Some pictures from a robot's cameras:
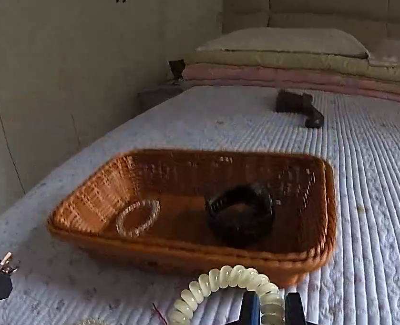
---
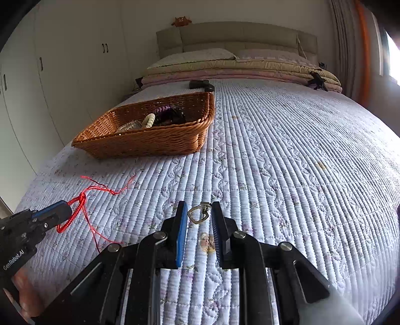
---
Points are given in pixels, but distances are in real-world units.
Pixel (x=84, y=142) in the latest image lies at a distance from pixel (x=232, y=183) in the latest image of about 25.5 cm.
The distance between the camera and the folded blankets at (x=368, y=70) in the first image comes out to 93.8 cm.
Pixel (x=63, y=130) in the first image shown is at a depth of 135.9 cm.
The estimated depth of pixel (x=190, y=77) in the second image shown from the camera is 98.9 cm.
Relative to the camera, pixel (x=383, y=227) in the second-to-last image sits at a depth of 28.9 cm.
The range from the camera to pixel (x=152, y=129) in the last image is 19.9 cm.
